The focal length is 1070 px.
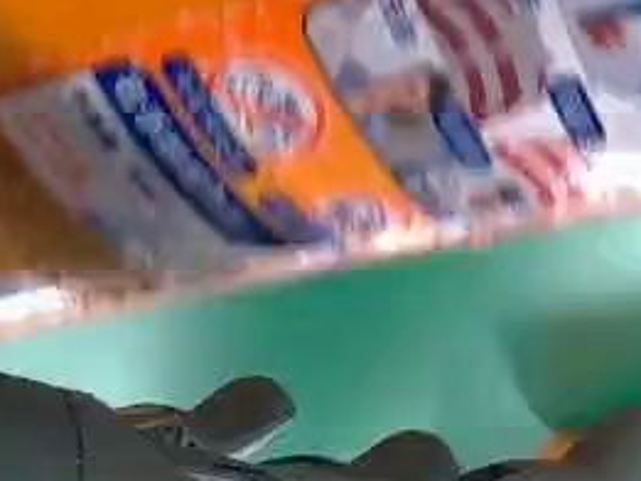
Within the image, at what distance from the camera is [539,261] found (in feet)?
0.931

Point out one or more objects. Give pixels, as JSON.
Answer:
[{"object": "bottle", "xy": [551, 23]}]

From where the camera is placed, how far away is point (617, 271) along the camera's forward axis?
0.932 ft

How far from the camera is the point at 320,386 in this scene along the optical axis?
398 mm

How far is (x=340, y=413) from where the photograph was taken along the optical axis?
0.429 metres
